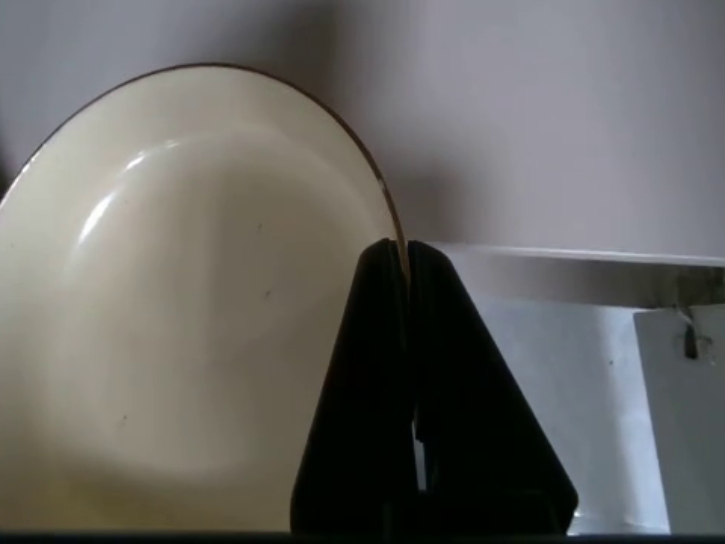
[request] What's the distance to the spot at (352, 183) from the camera position (millimeters)?
[reply] Estimated at 150 mm.
[request] Is the spot at (488, 117) nearer the camera than the spot at (115, 188), or is it the reverse?
[reply] the spot at (115, 188)
[request] Say the depth of the spot at (284, 485). In millimeters, please.
[reply] Somewhere near 155 mm.
[request] How far is the spot at (236, 248) from where the picture was taken (millimeters)?
[reply] Roughly 169 mm from the viewpoint.
[request] In this picture, how far from the camera is the spot at (252, 210) (millimeters)?
[reply] Roughly 167 mm from the viewpoint.
[request] camera to the spot at (40, 426) distance pls
In millimeters, please.
[reply] About 163 mm from the camera.
